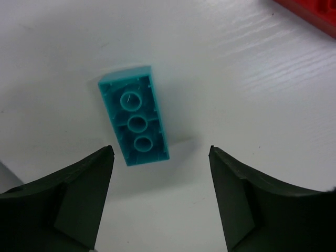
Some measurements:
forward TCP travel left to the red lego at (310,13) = 4 centimeters
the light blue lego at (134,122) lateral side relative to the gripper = Left
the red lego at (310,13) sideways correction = Right: 8 centimeters
